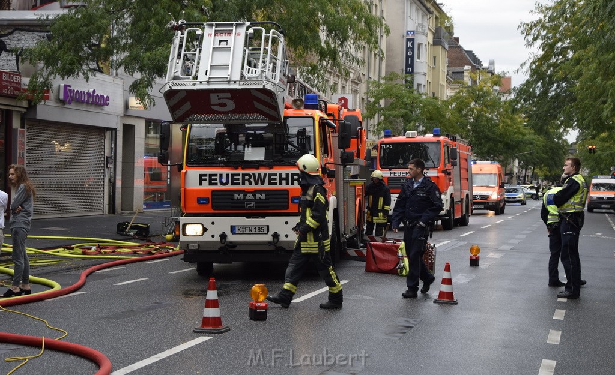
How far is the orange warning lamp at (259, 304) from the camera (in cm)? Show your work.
Edge pixels: (258, 283), (258, 321)
Real size ≈ 38.2 cm
Apparent size = 321 − 283 = 38 px
Focal length ≈ 790 px
Distance = focal length × real size ÷ apparent size = 790 × 38.2 ÷ 38 = 794.2 cm
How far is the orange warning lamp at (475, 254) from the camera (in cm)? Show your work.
Edge pixels: (475, 244), (474, 266)
Real size ≈ 39.1 cm
Apparent size = √((475 − 474)² + (266 − 244)²) = 22 px
Distance = focal length × real size ÷ apparent size = 790 × 39.1 ÷ 22 = 1404.0 cm
